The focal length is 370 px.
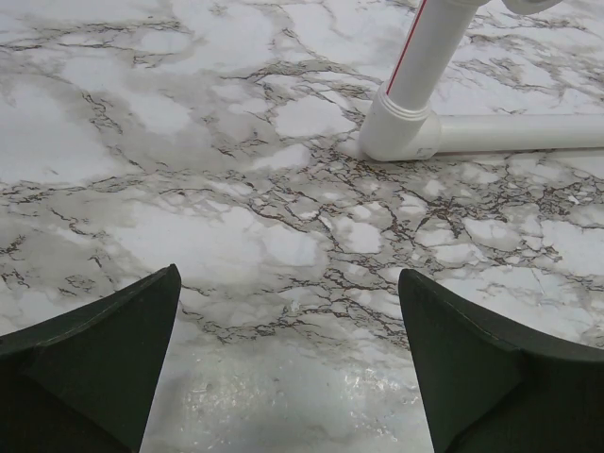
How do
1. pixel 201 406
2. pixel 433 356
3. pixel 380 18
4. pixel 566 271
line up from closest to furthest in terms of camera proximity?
pixel 433 356 → pixel 201 406 → pixel 566 271 → pixel 380 18

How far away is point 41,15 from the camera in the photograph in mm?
266

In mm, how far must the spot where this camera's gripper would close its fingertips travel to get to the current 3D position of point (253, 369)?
59

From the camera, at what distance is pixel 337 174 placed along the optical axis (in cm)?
24.4

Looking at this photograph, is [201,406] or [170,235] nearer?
[201,406]

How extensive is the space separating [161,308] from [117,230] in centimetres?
8.8

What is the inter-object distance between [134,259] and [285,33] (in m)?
0.223

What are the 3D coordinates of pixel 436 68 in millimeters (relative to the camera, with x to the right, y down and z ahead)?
(66, -82, 185)

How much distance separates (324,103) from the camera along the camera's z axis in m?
0.273

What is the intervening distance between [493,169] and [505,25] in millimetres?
205

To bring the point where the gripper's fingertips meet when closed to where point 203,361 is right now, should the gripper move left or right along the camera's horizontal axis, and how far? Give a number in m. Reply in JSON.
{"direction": "left", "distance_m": 0.042}

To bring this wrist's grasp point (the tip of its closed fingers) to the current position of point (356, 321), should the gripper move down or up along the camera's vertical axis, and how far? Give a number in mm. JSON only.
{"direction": "down", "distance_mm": 30}

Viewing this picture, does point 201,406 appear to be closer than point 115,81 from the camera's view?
Yes

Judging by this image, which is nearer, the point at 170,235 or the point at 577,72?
the point at 170,235

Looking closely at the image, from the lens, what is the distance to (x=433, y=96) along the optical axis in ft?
0.980

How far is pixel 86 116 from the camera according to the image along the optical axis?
23.1cm

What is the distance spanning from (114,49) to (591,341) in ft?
1.203

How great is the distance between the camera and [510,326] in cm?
9.0

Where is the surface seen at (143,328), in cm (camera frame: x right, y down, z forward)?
(-5.1, 3.1, 11.7)

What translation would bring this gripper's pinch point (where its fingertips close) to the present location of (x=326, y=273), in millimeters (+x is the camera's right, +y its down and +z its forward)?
(18, 5, 60)

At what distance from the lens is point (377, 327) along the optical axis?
19.9 centimetres

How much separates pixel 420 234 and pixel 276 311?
0.340ft

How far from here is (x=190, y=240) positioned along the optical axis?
0.204m

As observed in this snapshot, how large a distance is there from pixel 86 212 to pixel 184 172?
2.28 inches

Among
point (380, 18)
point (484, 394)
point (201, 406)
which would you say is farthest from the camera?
point (380, 18)

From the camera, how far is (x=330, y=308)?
0.200 m

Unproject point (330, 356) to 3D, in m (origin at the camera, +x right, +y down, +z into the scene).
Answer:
(0.013, 0.064, 0.188)
